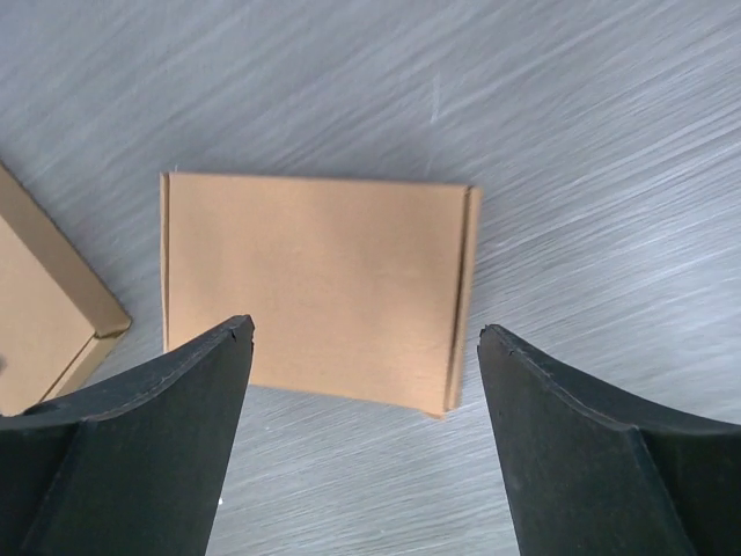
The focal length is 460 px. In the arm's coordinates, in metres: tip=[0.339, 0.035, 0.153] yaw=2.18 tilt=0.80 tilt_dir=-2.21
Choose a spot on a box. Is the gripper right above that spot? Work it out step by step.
Box: at (351, 272)
Going straight down, the gripper lands at: (430, 285)
Error right in the picture ≈ -0.046 m
Error up in the picture ≈ 0.005 m
Picture right, in the arm's axes = (cos(yaw), sin(yaw)) = (cos(2.18), sin(2.18)) = (-0.572, 0.820)
Picture up, in the arm's axes = (-sin(yaw), cos(yaw)) = (-0.820, -0.572)
Move = error right × picture right + error up × picture up = -0.046 × (-0.572, 0.820) + 0.005 × (-0.820, -0.572) = (0.022, -0.041) m
Goal = tip + move = (0.339, 0.035) + (0.022, -0.041) = (0.361, -0.006) m
Length of the move = √(0.022² + (-0.041)²) = 0.047 m
Lined up (within 0.02 m)? 0.047 ≥ 0.02, so no
